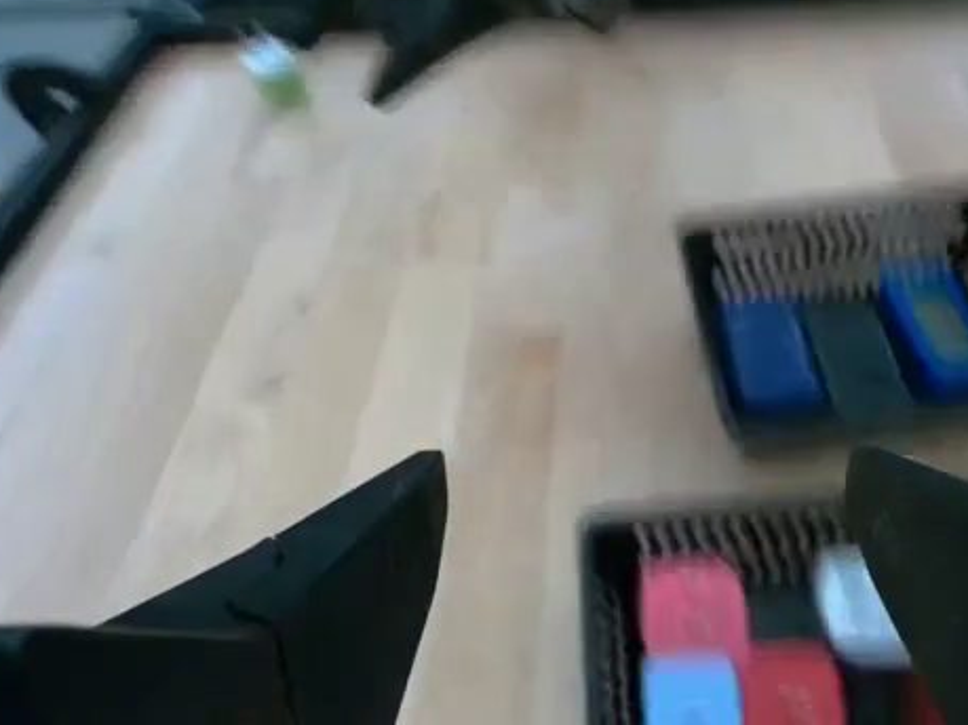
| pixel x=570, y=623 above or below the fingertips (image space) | Below. |
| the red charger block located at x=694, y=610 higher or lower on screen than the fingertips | Lower. |
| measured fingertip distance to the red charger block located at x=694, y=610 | 14cm. |
